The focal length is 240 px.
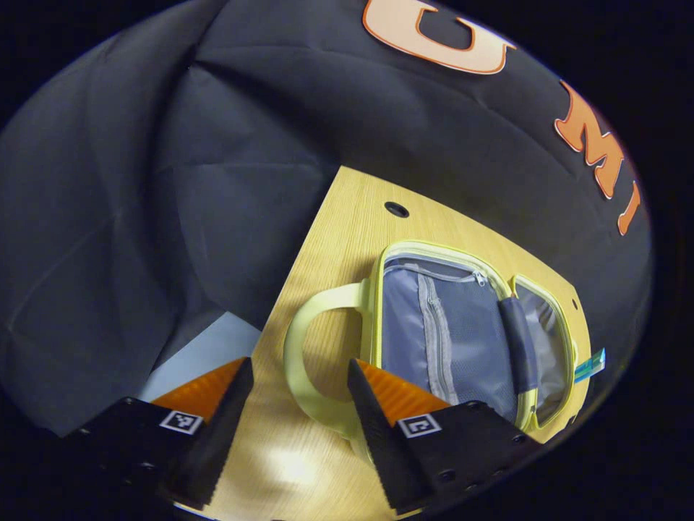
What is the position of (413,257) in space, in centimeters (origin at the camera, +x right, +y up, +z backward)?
(9.6, 0.4, -32.6)

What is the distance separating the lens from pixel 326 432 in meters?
0.17

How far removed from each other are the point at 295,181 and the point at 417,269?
406mm

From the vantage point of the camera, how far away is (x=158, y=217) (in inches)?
15.21

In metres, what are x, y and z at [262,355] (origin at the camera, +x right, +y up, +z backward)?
(-0.082, -0.110, -0.204)

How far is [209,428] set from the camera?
2.15 inches

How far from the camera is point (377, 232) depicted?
42.5 cm

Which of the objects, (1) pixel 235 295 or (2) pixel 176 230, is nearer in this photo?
(2) pixel 176 230

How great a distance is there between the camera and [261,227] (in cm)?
61.5

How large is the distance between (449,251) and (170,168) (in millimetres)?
587

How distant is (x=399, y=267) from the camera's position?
321 millimetres

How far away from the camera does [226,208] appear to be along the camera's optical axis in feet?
1.78

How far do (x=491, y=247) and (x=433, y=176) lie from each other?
0.870ft

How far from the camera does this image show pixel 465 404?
77 mm

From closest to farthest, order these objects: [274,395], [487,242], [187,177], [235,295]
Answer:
1. [274,395]
2. [187,177]
3. [487,242]
4. [235,295]

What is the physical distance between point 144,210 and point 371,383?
530 mm

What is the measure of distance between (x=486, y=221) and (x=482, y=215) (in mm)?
32

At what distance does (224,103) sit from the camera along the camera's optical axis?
0.36 meters

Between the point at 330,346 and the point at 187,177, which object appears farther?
the point at 187,177

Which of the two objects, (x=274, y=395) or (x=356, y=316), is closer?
(x=274, y=395)

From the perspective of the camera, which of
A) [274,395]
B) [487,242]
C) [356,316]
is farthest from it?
[487,242]

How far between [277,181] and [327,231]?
27.6cm

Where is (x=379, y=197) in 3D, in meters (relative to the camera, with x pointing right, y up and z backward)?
(0.078, 0.162, -0.513)
